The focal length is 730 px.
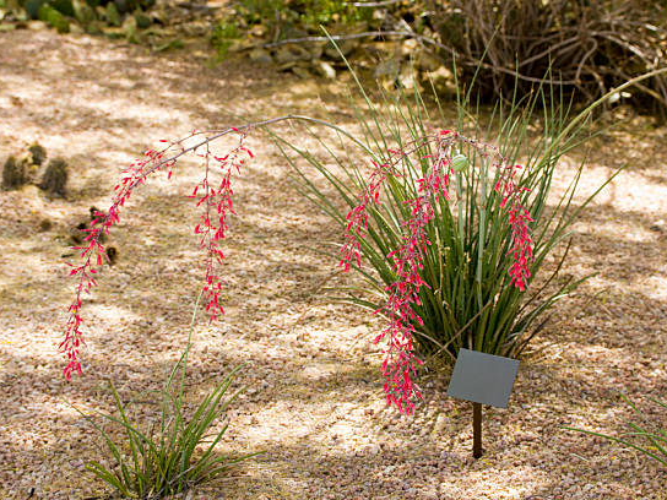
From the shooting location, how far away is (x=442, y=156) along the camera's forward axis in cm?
142

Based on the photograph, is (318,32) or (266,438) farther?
(318,32)

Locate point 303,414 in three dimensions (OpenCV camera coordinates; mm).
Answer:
(-88, 482, 2123)

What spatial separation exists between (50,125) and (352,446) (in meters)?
2.78

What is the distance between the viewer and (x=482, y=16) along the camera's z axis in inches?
156

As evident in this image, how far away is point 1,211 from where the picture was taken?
10.3 feet

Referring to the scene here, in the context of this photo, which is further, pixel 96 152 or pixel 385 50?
pixel 385 50

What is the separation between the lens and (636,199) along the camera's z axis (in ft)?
11.2

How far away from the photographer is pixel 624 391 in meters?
2.19

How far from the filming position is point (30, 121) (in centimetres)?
395

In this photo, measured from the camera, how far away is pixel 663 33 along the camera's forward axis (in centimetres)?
378

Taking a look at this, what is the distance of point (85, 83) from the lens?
177 inches

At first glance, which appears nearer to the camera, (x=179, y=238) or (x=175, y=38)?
(x=179, y=238)

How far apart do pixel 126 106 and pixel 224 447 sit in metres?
2.79

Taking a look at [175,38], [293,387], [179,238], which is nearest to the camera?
[293,387]

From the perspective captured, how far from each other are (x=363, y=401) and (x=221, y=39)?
11.5 ft

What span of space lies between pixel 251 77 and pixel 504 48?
1617 mm

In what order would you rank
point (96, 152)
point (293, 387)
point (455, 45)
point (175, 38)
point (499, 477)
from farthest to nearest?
point (175, 38) → point (455, 45) → point (96, 152) → point (293, 387) → point (499, 477)

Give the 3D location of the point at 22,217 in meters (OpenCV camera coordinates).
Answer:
(-1.32, -0.14, 3.12)

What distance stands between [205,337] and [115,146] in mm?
1701

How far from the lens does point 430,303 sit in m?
2.22

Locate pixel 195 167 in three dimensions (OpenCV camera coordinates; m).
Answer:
(-0.70, -0.42, 3.68)

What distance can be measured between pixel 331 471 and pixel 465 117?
9.15 ft
